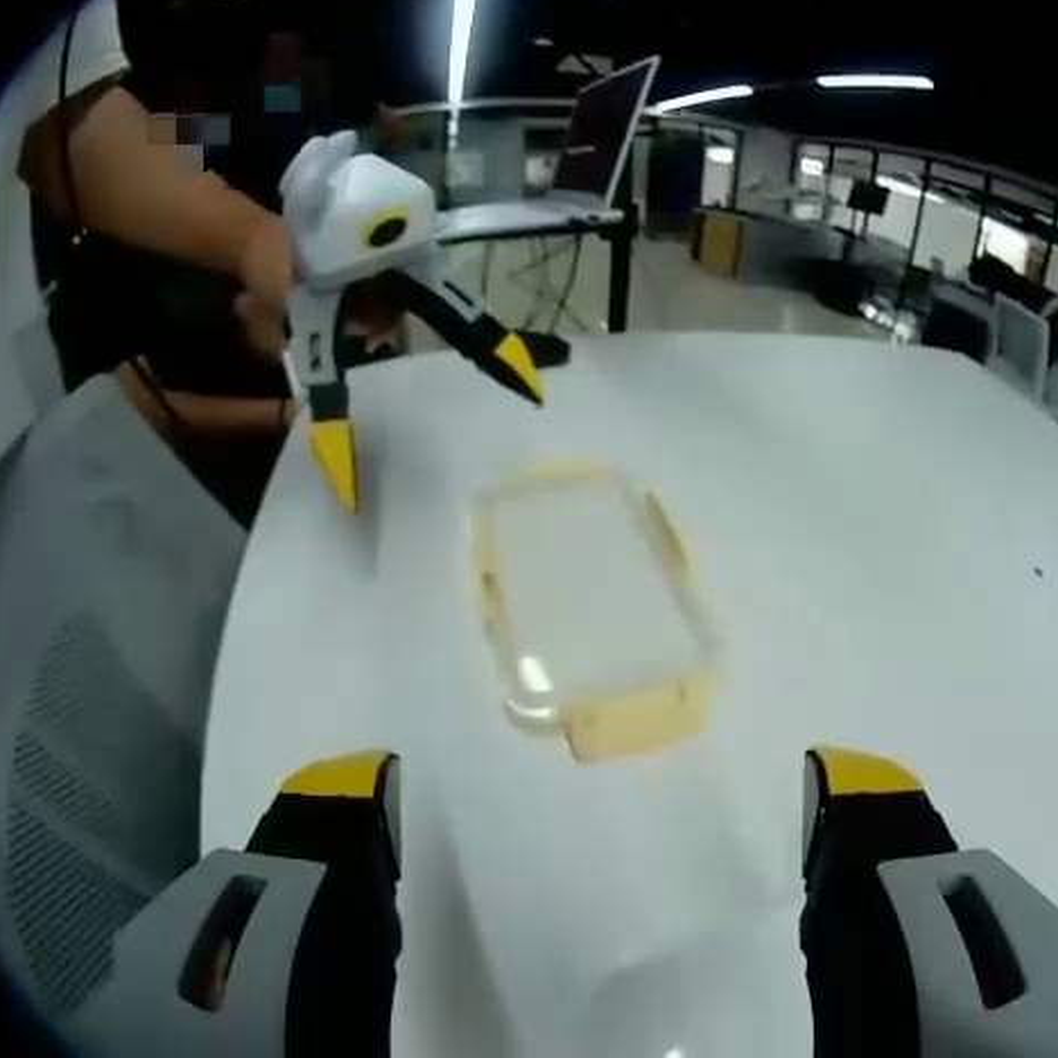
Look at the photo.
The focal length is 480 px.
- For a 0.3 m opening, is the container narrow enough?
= Yes
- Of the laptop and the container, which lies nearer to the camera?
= container
